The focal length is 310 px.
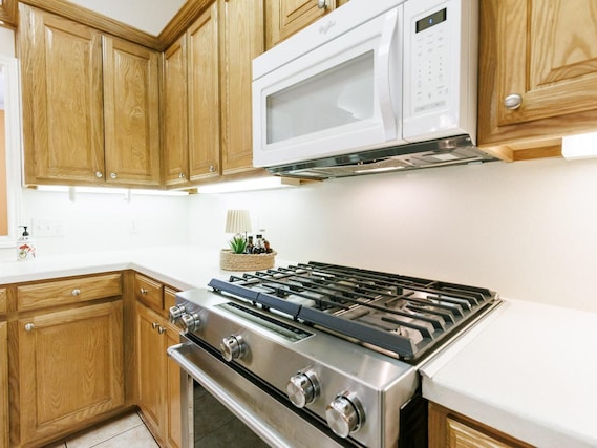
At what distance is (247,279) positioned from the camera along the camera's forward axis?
1.16 meters

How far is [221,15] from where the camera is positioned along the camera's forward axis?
1.53 meters

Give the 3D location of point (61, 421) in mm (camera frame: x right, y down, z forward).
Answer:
(-1234, 1026, 1607)

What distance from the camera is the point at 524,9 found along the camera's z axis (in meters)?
0.69

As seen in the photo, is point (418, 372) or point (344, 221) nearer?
point (418, 372)

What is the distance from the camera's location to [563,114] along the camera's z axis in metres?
0.65

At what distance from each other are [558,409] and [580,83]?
0.61m

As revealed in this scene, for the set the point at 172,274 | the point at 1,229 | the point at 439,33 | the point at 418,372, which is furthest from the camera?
the point at 1,229

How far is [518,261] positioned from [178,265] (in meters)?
1.44

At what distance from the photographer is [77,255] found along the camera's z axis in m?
2.03

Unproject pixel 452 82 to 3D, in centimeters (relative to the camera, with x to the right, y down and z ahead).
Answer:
(35, -32, 70)

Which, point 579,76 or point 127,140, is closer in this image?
point 579,76

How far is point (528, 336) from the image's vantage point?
2.30 ft

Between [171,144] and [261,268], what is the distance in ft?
3.70

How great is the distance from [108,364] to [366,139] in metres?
1.86

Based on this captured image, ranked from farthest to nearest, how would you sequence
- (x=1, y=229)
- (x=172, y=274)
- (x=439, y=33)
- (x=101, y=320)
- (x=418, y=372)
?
(x=1, y=229)
(x=101, y=320)
(x=172, y=274)
(x=439, y=33)
(x=418, y=372)

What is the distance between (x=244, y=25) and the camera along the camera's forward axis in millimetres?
1383

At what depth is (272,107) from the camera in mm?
1191

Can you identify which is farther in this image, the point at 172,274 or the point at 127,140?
the point at 127,140

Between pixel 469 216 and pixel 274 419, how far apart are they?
2.82 ft

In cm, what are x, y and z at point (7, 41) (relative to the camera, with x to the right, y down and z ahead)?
(-175, -110, 186)

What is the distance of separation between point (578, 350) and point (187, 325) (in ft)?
3.25

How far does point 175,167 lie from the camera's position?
1.99 metres
